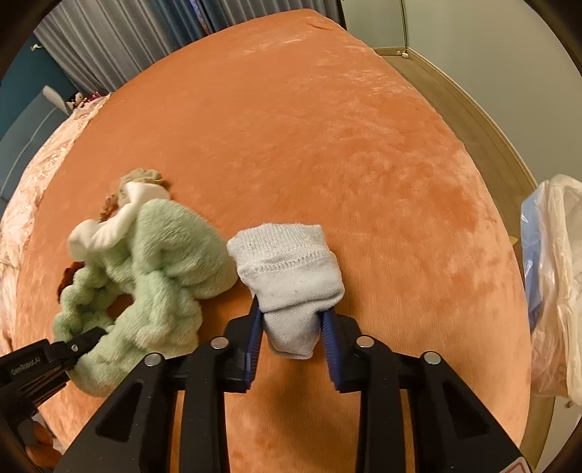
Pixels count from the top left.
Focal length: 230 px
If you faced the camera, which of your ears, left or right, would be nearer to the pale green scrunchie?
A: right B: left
A: right
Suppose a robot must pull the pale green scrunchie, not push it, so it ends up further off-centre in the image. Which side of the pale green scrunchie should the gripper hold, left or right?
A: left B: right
A: left
